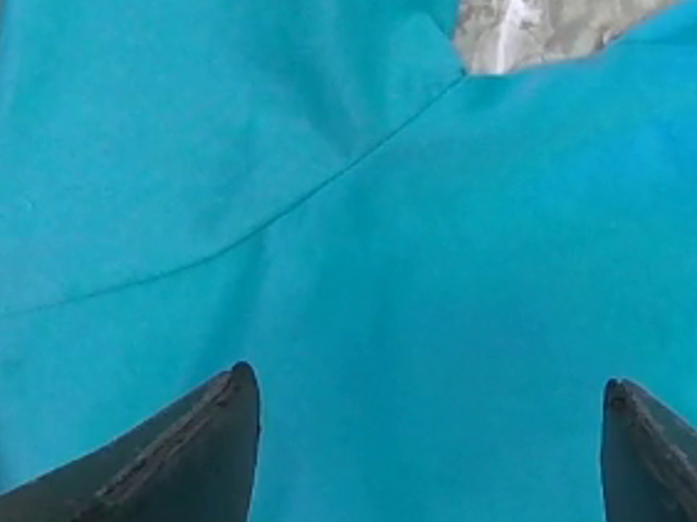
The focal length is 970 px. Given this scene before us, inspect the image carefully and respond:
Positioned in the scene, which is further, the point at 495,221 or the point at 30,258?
the point at 495,221

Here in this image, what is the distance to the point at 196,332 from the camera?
0.316m

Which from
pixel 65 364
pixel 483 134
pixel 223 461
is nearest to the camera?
pixel 223 461

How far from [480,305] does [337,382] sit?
5.6 centimetres

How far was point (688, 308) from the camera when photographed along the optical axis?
34.3cm

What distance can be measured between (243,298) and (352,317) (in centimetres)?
3.6

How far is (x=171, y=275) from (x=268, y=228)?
0.111ft

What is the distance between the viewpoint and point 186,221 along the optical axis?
1.040 ft

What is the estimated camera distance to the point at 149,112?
31.7cm

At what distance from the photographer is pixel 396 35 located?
32.7 centimetres

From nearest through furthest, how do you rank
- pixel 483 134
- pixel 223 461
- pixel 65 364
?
pixel 223 461 → pixel 65 364 → pixel 483 134

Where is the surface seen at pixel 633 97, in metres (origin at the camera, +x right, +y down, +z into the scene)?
(0.104, -0.059, 0.342)

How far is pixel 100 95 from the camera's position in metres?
0.316

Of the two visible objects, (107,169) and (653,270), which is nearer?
(107,169)

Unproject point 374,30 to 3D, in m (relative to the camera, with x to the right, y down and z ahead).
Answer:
(0.009, -0.077, 0.326)

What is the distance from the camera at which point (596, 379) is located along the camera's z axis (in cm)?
33.7

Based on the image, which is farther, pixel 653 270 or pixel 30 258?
pixel 653 270

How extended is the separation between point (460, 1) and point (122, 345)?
16.2 centimetres

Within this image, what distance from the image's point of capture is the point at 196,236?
1.041ft

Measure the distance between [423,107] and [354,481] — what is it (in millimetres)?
127

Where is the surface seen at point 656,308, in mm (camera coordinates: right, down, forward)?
(112, 17, 341)

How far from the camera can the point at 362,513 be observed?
32.1 cm

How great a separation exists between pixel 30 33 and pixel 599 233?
0.651 feet
